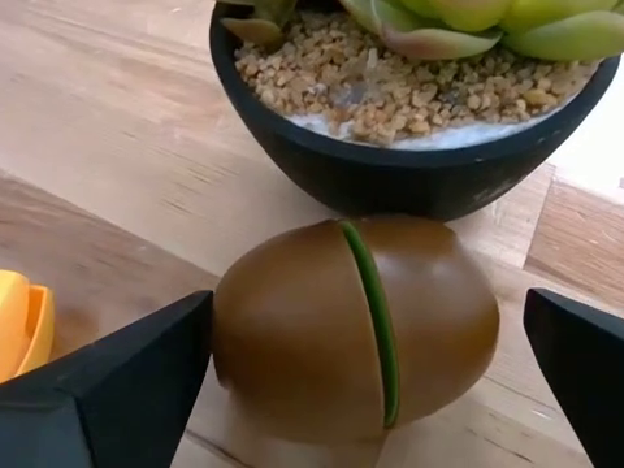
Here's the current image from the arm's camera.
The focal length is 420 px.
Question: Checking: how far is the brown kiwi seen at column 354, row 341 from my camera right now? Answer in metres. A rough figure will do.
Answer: The camera is 0.08 metres from the brown kiwi seen at column 354, row 341.

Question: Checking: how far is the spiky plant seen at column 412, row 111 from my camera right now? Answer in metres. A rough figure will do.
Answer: The camera is 0.08 metres from the spiky plant seen at column 412, row 111.

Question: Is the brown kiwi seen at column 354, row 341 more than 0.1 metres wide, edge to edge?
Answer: No

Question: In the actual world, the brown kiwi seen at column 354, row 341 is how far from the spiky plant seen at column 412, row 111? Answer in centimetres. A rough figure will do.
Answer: ~5 centimetres

